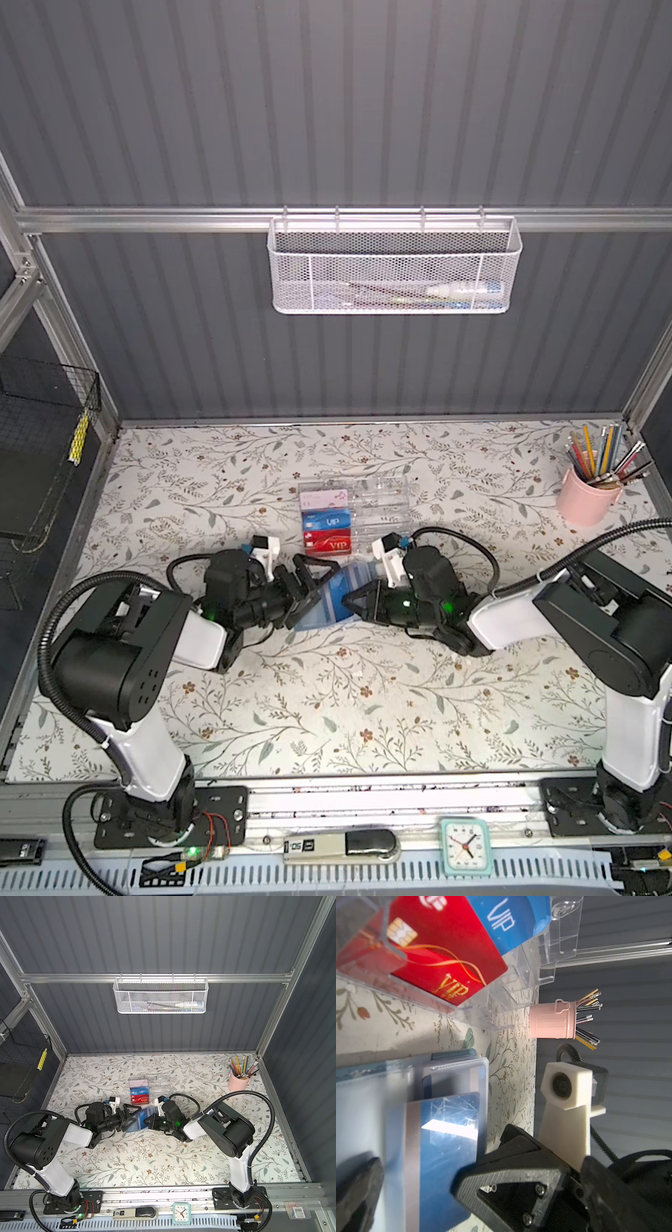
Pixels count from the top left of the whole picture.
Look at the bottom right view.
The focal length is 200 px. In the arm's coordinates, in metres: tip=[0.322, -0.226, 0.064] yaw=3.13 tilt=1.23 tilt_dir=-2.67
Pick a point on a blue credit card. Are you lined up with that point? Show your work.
Blue credit card: at (448, 1153)
Where the gripper would land if lowered straight down: (418, 1156)
Error right in the image ≈ 0.018 m
Error up in the image ≈ -0.006 m
Image right, in the arm's axes = (cos(yaw), sin(yaw)) = (cos(3.13), sin(3.13)) = (-1.000, 0.012)
Image up, in the arm's axes = (-sin(yaw), cos(yaw)) = (-0.012, -1.000)
Move = error right * image right + error up * image up = 0.018 * (-1.000, 0.012) + (-0.006) * (-0.012, -1.000) = (-0.018, 0.006) m
Target = tip + move = (0.322, -0.226) + (-0.018, 0.006) = (0.304, -0.220) m
Length of the move = sqrt((-0.018)^2 + 0.006^2) = 0.019 m
Lined up (within 0.02 m)? 0.019 < 0.02, so yes
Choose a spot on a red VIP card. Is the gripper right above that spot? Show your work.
Red VIP card: at (442, 936)
Where the gripper would land if lowered straight down: (418, 1156)
Error right in the image ≈ -0.011 m, after correcting for the viewing angle (in raw pixels, the point is right of the landing spot)
Error up in the image ≈ 0.099 m
Image right, in the arm's axes = (cos(yaw), sin(yaw)) = (cos(3.13), sin(3.13)) = (-1.000, 0.012)
Image up, in the arm's axes = (-sin(yaw), cos(yaw)) = (-0.012, -1.000)
Move = error right * image right + error up * image up = -0.011 * (-1.000, 0.012) + 0.099 * (-0.012, -1.000) = (0.010, -0.099) m
Target = tip + move = (0.322, -0.226) + (0.010, -0.099) = (0.332, -0.325) m
Length of the move = sqrt(0.010^2 + (-0.099)^2) = 0.100 m
Lined up (within 0.02 m)? 0.100 >= 0.02, so no
